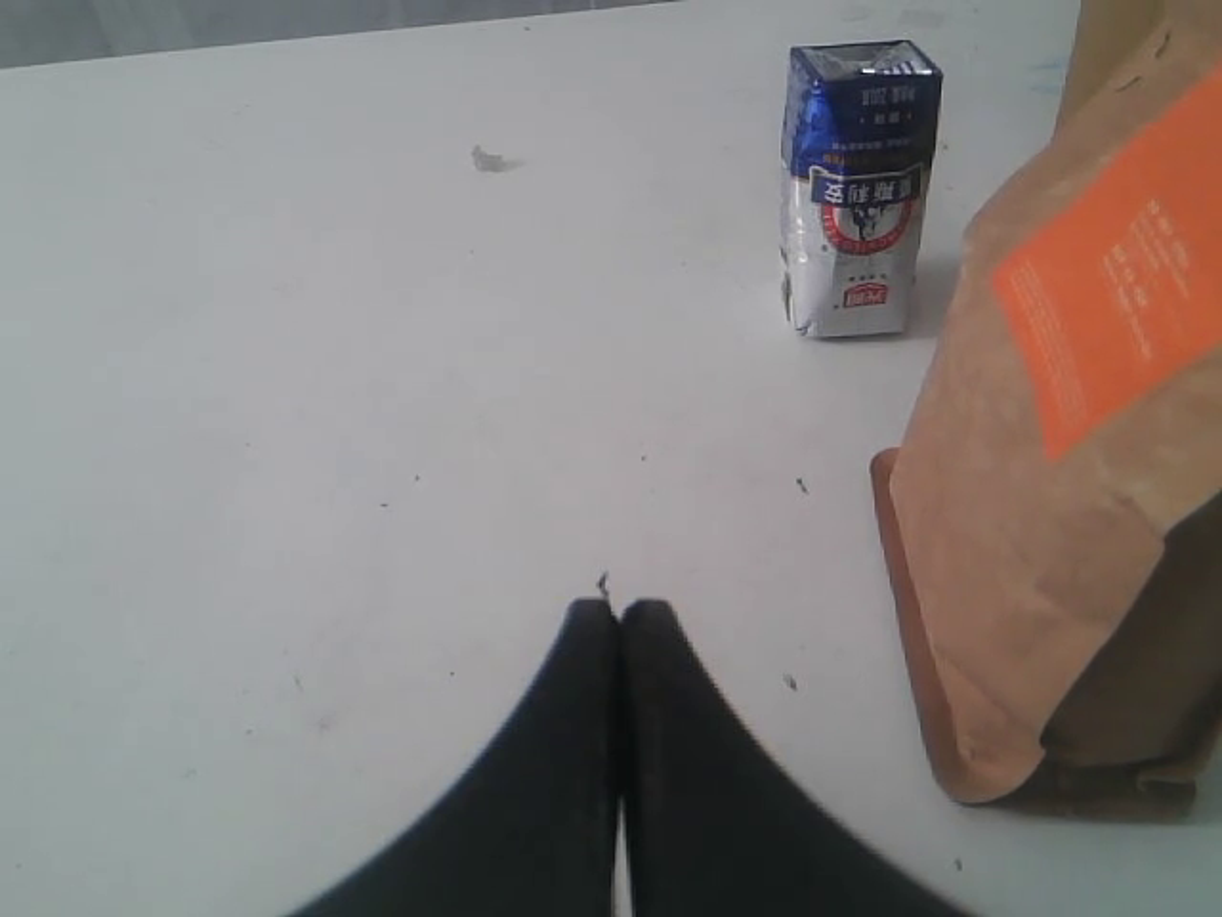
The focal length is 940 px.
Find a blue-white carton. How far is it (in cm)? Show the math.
Location: (860, 191)
Opposite edges: (840, 336), (868, 43)
Size in pixels = sqrt((868 - 840)^2 + (336 - 43)^2) = 294 px
Actual size: about 10.4 cm
Distance = focal length * actual size / size in pixels = 940 * 10.4 / 294 = 33.3 cm
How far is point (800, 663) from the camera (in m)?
0.258
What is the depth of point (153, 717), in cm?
25.7
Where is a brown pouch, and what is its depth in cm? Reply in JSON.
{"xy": [1089, 440], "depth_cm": 17.4}
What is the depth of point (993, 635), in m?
0.211
